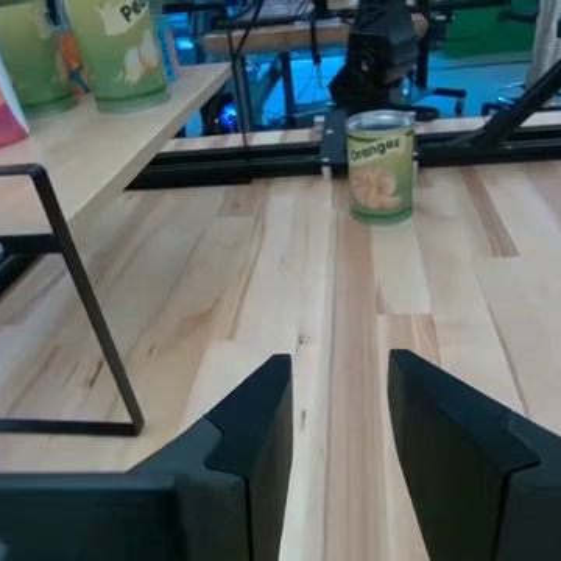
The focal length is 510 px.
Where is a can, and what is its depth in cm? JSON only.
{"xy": [377, 130], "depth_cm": 48.7}
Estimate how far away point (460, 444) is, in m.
0.069
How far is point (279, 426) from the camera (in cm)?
7.8
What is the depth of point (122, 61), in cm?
41.3
